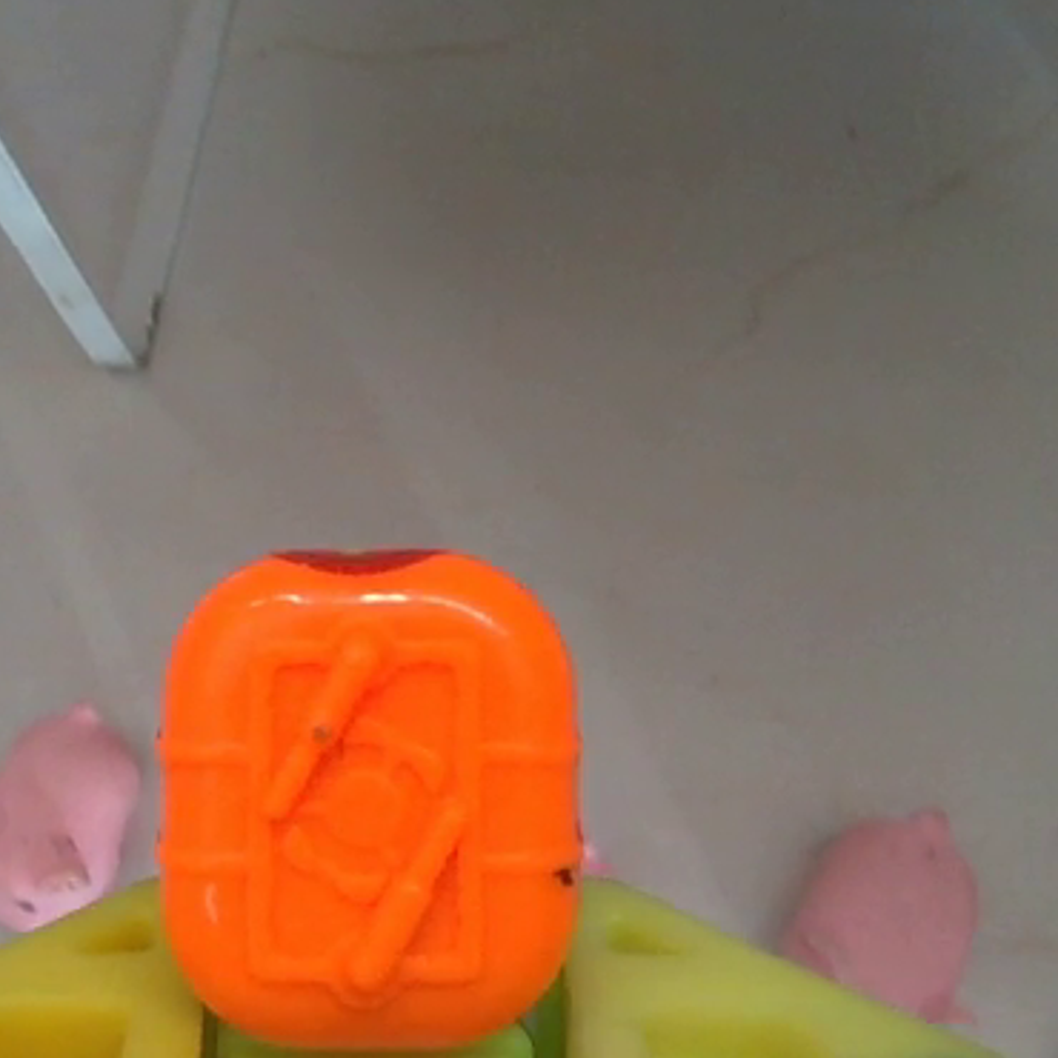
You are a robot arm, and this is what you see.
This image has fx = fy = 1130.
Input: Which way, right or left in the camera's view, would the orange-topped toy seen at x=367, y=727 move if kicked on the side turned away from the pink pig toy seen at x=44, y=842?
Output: left
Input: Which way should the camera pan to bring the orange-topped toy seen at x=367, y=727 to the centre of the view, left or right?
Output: left
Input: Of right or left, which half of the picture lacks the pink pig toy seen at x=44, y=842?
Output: right
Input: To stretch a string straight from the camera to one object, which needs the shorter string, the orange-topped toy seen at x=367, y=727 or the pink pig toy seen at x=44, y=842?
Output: the orange-topped toy
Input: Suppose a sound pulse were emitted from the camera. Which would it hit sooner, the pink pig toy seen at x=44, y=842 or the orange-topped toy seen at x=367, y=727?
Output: the orange-topped toy
